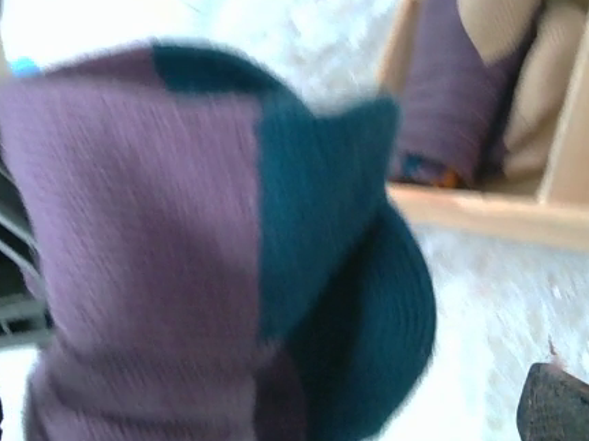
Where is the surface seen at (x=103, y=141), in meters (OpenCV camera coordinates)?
(-0.028, -0.012, 0.077)

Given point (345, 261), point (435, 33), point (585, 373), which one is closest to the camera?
point (345, 261)

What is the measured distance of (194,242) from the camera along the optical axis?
0.081 m

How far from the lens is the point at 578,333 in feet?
0.716

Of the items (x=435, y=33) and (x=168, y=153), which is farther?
(x=435, y=33)

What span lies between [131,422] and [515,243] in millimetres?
210

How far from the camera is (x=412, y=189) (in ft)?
0.850

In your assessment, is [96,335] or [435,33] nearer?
[96,335]

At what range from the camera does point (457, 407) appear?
0.817 ft

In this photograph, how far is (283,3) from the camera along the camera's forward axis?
1.779ft

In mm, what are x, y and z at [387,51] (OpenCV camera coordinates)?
(49, -91, 288)

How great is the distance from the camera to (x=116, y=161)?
0.078 meters

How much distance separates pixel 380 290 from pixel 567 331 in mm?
155

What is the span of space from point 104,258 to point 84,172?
14mm

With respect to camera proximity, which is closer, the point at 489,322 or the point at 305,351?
the point at 305,351

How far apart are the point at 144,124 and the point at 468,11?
20.4cm

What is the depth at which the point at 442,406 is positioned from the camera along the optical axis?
0.839 ft

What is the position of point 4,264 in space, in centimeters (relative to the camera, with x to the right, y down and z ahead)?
(-7.8, 1.2, 13.9)

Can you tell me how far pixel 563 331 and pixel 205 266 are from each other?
188mm

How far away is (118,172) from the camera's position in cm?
7.8

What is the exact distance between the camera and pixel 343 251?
0.095 metres

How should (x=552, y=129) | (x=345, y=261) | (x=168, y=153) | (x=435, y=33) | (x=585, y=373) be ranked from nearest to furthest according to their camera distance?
(x=168, y=153), (x=345, y=261), (x=585, y=373), (x=552, y=129), (x=435, y=33)

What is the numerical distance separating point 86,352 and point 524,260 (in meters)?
0.210
